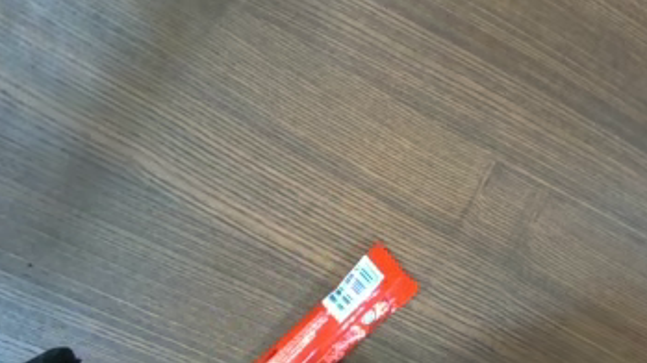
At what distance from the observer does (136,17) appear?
30.5cm

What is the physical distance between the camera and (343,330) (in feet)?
1.03

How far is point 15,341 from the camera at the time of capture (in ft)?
0.99

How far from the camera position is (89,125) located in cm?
30.4

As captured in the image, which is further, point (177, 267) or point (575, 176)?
point (575, 176)

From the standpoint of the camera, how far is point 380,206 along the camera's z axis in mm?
320

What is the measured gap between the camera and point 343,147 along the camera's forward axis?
317 millimetres

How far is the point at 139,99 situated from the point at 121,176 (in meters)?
0.04

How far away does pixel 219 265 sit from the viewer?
0.31 m

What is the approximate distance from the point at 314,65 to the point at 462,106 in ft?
0.27

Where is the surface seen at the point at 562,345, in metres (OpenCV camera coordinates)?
(0.137, 0.094, 0.334)

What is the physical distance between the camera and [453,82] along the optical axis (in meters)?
0.32

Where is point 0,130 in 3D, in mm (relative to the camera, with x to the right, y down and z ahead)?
(-151, -24, 300)

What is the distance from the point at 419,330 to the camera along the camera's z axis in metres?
0.32

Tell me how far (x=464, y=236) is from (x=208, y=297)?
0.14 metres

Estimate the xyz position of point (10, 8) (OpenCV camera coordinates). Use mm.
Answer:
(-147, -82, 299)

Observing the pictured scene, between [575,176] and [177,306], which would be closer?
[177,306]

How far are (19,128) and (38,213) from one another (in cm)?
4.1

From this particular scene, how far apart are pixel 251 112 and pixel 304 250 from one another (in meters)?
0.08

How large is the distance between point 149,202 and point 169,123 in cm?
4.1

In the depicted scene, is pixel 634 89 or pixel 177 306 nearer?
pixel 177 306
